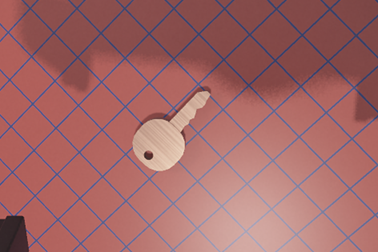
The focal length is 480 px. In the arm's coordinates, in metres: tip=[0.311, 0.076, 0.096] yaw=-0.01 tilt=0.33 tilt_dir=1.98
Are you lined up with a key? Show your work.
Key: pixel (167, 135)
Spot straight below the gripper: (221, 167)
Offset right in the image ≈ -0.022 m
Offset up in the image ≈ 0.014 m
Image right, in the arm's axes = (cos(yaw), sin(yaw)) = (cos(-0.01), sin(-0.01)) = (1.000, -0.010)
Image up, in the arm's axes = (-sin(yaw), cos(yaw)) = (0.010, 1.000)
Move = offset right * image right + offset up * image up = -0.022 * (1.000, -0.010) + 0.014 * (0.010, 1.000) = (-0.022, 0.014) m
Target = tip + move = (0.311, 0.076) + (-0.022, 0.014) = (0.289, 0.090) m
Distance to move = sqrt((-0.022)^2 + 0.014^2) = 0.026 m
Lined up (within 0.02 m)? 0.026 >= 0.02, so no
